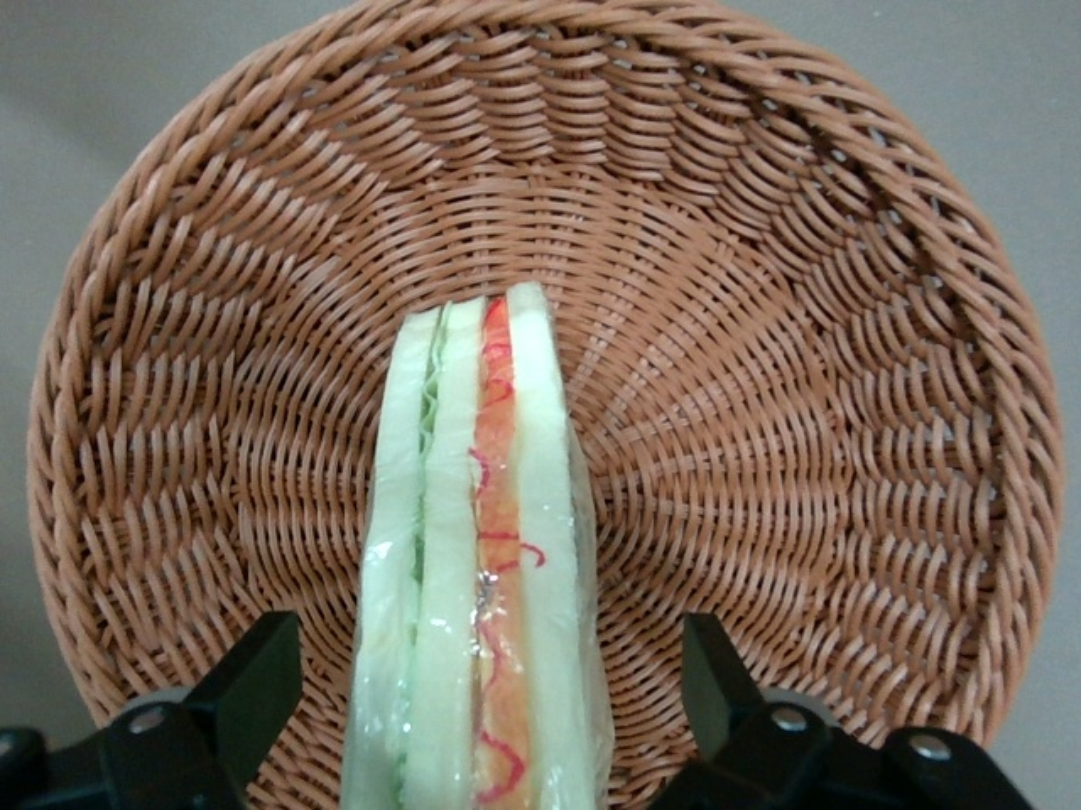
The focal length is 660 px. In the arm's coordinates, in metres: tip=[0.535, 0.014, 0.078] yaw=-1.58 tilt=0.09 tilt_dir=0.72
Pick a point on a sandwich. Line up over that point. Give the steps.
Sandwich: at (482, 591)
Going straight down, the gripper lands at: (496, 623)
Error right in the image ≈ 0.000 m
Error up in the image ≈ 0.017 m
Image right, in the arm's axes = (cos(yaw), sin(yaw)) = (cos(-1.58), sin(-1.58)) = (-0.009, -1.000)
Image up, in the arm's axes = (-sin(yaw), cos(yaw)) = (1.000, -0.009)
Move = error right · image right + error up · image up = 0.000 · (-0.009, -1.000) + 0.017 · (1.000, -0.009) = (0.017, 0.000) m
Target = tip + move = (0.535, 0.014) + (0.017, 0.000) = (0.552, 0.014) m
Distance to move = √(0.017² + 0.000²) = 0.017 m
Lined up before moving (within 0.02 m)? 0.017 < 0.02, so yes
